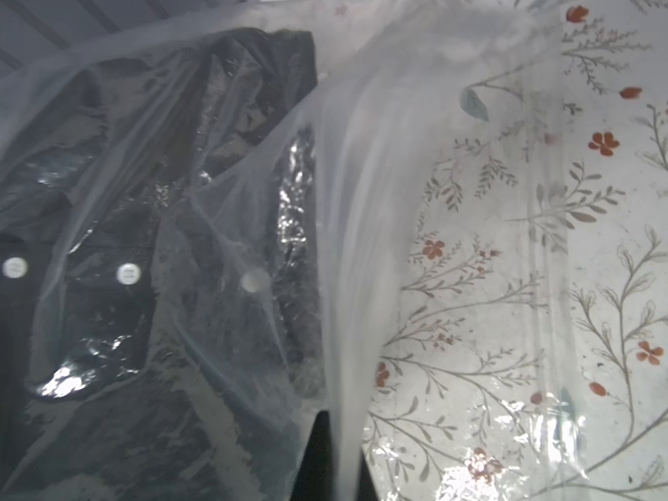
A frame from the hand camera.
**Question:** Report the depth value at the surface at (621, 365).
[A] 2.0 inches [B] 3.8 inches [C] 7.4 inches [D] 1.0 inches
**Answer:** [C] 7.4 inches

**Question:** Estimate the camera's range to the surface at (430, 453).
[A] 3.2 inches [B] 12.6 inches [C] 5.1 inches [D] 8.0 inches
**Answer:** [D] 8.0 inches

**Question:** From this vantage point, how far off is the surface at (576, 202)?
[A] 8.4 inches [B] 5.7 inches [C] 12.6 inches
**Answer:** [A] 8.4 inches

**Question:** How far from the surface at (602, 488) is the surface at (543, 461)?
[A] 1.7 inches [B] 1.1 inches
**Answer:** [B] 1.1 inches

